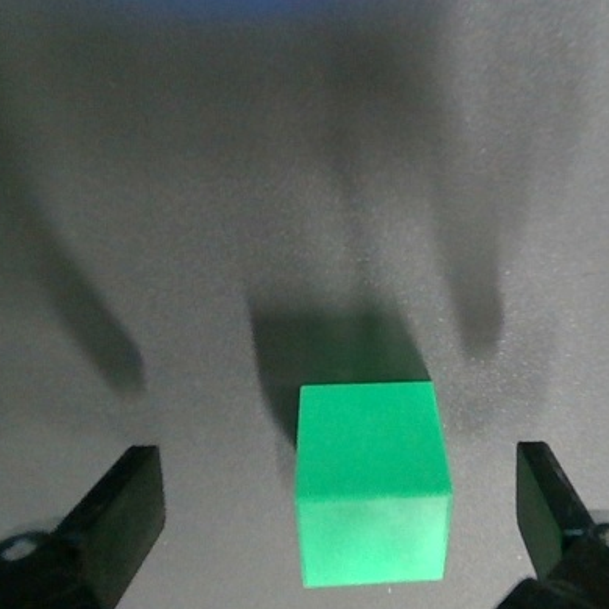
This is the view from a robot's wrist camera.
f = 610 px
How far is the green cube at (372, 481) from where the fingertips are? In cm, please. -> 3.9
